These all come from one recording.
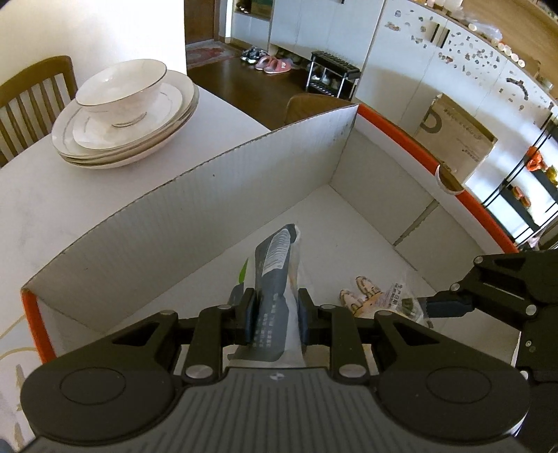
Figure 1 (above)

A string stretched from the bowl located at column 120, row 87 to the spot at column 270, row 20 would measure 233 centimeters.
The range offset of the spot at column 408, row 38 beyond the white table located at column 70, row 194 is 89 centimeters.
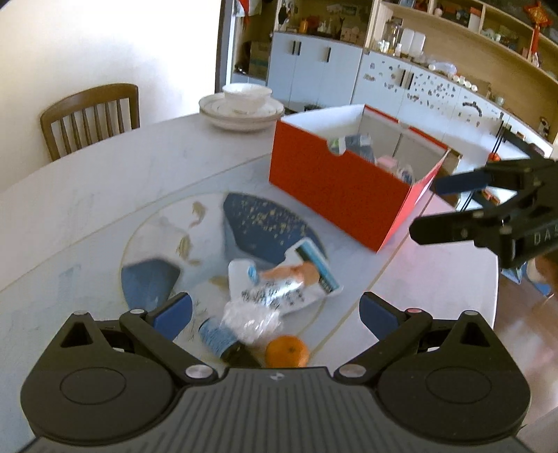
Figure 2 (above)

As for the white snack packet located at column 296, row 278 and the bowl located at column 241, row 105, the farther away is the bowl.
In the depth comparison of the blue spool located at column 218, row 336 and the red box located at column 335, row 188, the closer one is the blue spool.
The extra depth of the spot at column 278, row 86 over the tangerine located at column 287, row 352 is 222 centimeters.
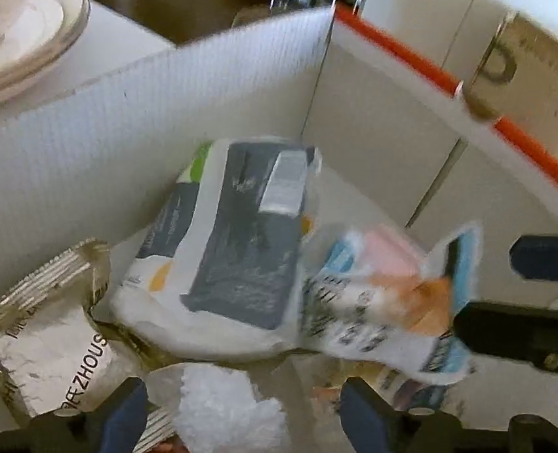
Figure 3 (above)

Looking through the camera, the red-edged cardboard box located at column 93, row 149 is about 20 centimeters away.
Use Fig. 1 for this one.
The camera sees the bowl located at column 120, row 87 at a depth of 24 centimeters.
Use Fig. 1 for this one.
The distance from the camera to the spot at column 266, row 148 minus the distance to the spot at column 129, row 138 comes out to -9 centimeters.
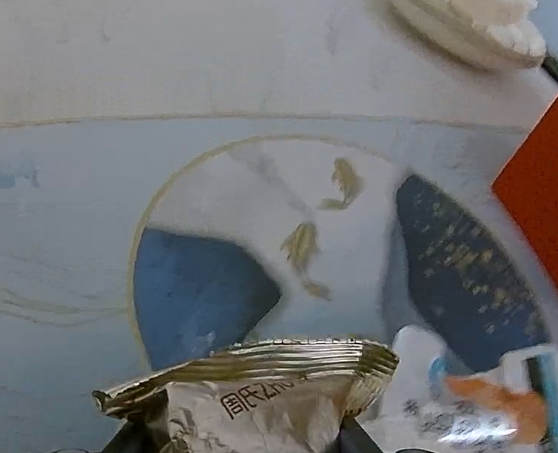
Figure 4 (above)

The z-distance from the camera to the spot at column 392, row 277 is 31 centimeters.
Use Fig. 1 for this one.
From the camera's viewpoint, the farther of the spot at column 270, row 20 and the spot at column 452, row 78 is the spot at column 270, row 20.
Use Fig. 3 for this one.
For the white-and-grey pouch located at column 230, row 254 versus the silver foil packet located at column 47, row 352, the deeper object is the white-and-grey pouch.
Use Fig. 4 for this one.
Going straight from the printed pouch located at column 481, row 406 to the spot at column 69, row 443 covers 19 centimeters.
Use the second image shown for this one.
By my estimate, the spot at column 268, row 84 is 248 centimeters from the camera.
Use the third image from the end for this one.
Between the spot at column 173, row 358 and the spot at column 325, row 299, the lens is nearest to the spot at column 173, row 358.
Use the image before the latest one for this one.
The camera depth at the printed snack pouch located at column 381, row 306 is 19 centimeters.
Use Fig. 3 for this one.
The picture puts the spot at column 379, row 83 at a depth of 28 centimeters.
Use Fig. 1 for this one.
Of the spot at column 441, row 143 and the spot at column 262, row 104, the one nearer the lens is the spot at column 441, row 143.
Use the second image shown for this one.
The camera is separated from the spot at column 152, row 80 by 100 centimeters.
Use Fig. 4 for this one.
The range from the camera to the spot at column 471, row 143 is 44 centimeters.
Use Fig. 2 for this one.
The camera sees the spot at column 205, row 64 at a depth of 114 centimeters.
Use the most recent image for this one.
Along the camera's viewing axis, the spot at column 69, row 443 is 19 centimeters out.
